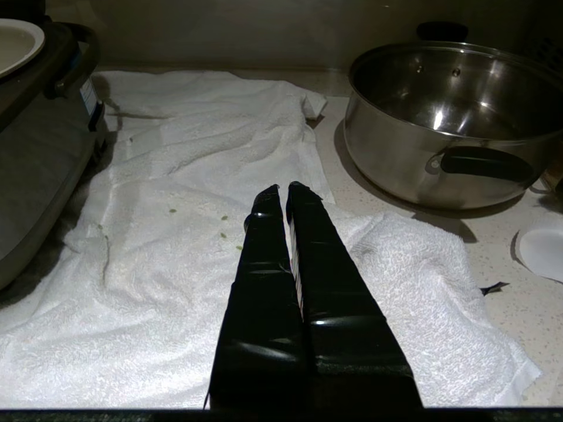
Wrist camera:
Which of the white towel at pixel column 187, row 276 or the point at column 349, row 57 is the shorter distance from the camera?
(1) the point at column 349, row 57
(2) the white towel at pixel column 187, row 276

2

